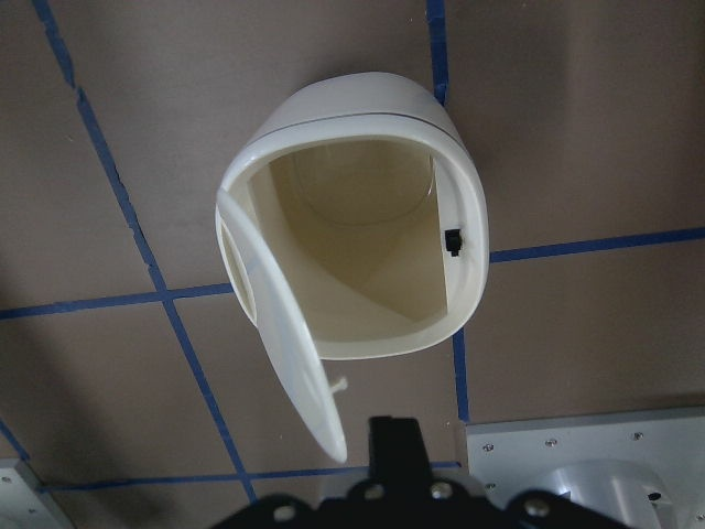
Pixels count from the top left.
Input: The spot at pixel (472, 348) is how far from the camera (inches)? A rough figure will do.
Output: That's 18 inches.
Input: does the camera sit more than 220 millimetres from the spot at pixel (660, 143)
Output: Yes
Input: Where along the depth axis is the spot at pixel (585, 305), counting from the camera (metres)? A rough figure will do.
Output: Maybe 0.41 metres.
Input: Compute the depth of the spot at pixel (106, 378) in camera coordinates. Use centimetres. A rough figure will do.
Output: About 49 centimetres.
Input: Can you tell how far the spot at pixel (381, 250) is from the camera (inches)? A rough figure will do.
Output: I'd estimate 14 inches.
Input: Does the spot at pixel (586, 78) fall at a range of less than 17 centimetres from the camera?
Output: No
